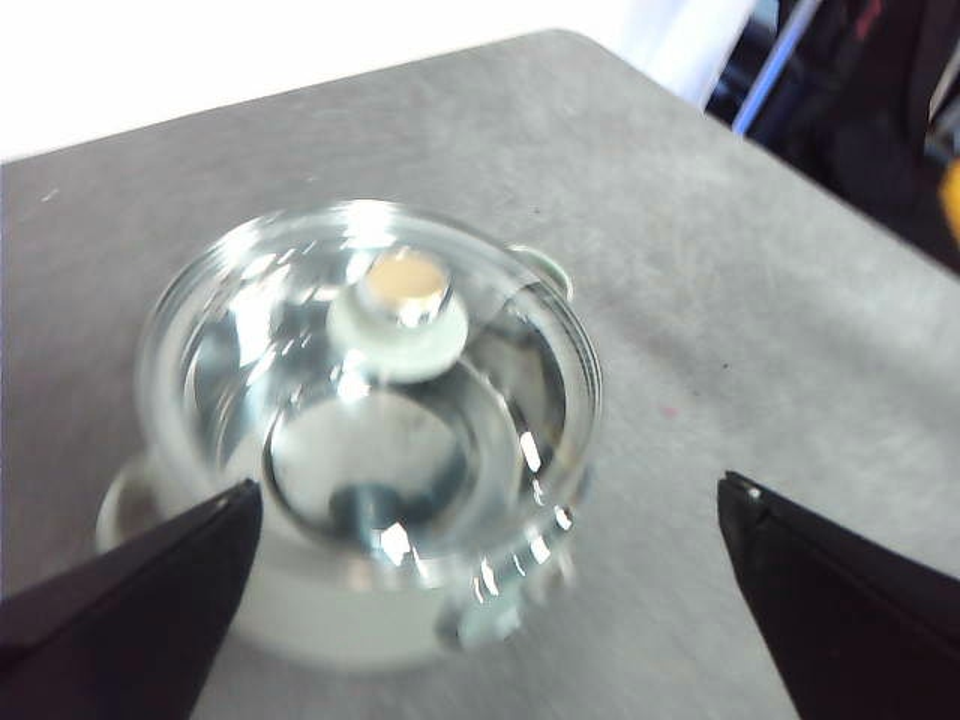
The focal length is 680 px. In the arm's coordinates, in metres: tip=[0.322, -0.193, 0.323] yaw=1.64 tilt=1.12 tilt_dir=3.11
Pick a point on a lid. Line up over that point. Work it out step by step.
Lid: pixel (357, 356)
Spot straight below the gripper: below the image
Error right in the image ≈ -0.040 m
Error up in the image ≈ 0.155 m
Image right, in the arm's axes = (cos(yaw), sin(yaw)) = (cos(1.64), sin(1.64)) = (-0.069, 0.998)
Image up, in the arm's axes = (-sin(yaw), cos(yaw)) = (-0.998, -0.069)
Move = error right × image right + error up × image up = -0.040 × (-0.069, 0.998) + 0.155 × (-0.998, -0.069) = (-0.152, -0.051) m
Target = tip + move = (0.322, -0.193) + (-0.152, -0.051) = (0.170, -0.244) m
Distance to move = √((-0.152)² + (-0.051)²) = 0.160 m
Lined up to begin with (within 0.02 m)? 0.160 ≥ 0.02, so no
